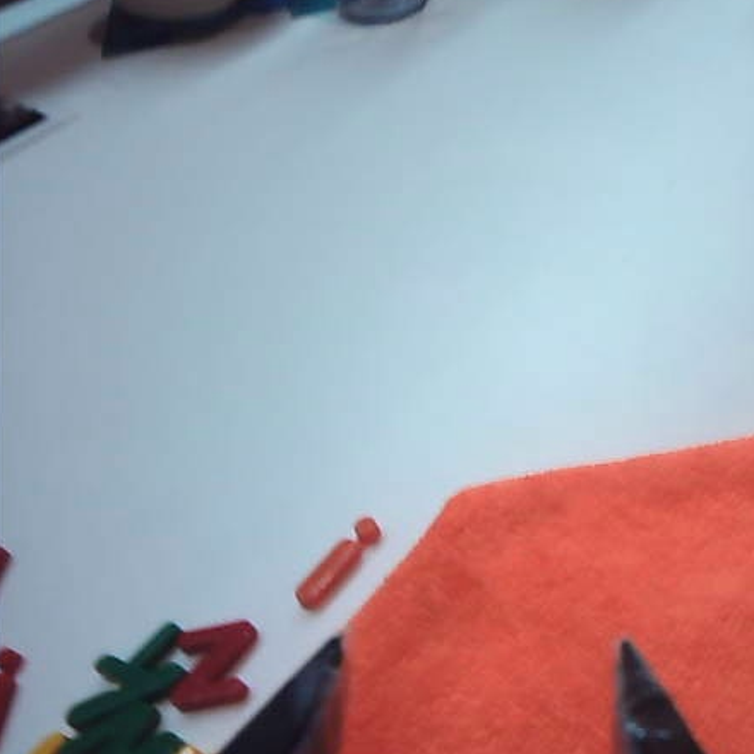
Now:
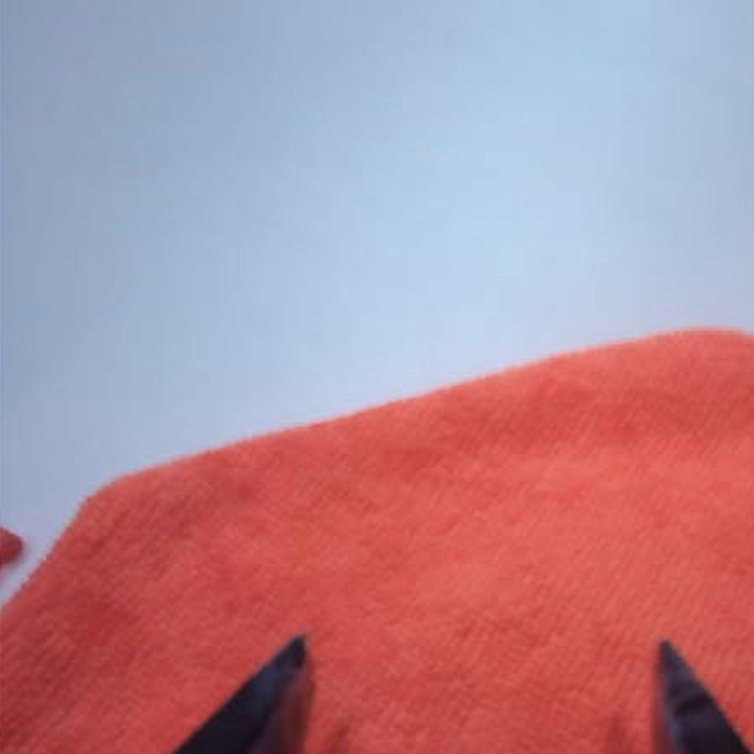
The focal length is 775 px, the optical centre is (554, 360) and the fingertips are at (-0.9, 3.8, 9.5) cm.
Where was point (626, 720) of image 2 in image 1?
out of view
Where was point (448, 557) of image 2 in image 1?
[704, 566]
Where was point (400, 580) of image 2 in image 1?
[670, 577]
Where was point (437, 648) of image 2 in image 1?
[704, 626]
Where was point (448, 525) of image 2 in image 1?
[701, 545]
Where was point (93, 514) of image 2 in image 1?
[455, 510]
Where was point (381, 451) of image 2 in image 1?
[648, 488]
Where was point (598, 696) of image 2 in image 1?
out of view
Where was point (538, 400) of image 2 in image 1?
out of view
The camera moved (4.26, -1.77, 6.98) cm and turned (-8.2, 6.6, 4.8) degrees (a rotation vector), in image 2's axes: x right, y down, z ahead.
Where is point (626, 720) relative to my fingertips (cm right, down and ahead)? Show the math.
Match in image 1: out of view, so can't triangulate
Estimated depth ≈ 14.3 cm
Right of the camera = (x − centre x) × depth ÷ focal length = (626 − 554) × 14.3 ÷ 775 = 1.3 cm
Down from the camera = (y − centre y) × depth ÷ focal length = (720 − 360) × 14.3 ÷ 775 = 6.6 cm
From the fingertips = (right, down, depth) − fingertips = (1.3, 6.6, 14.3) − (-0.9, 3.8, 9.5) = (2.2, 2.8, 4.8) cm
Between the fingers? no
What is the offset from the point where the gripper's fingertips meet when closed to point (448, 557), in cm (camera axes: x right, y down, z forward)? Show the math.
Match in image 1: (704, 566)
Lens distortion: small
Corrected for the turn = (704, 566) rotated by (8.2, -6.6, -4.8) degrees = (622, 440)
Shift in x = 622 − 448 = 174 px
Pixels from centre = 622 − 554 = 68 px
Depth = (focal length × move right − pixels from centre × move ahead) ÷ shift = (775 × 4.26 − 68 × 6.98) ÷ 174 = (3301.5 − 474.64) ÷ 174 = 2826.86 ÷ 174 = 16.2 cm
Right of the camera = (x − centre x) × depth ÷ focal length = (448 − 554) × 16.2 ÷ 775 = -2.2 cm
Down from the camera = (y − centre y) × depth ÷ focal length = (557 − 360) × 16.2 ÷ 775 = 4.1 cm
From the fingertips = (right, down, depth) − fingertips = (-2.2, 4.1, 16.2) − (-0.9, 3.8, 9.5) = (-1.3, 0.3, 6.7) cm
Between the fingers? no
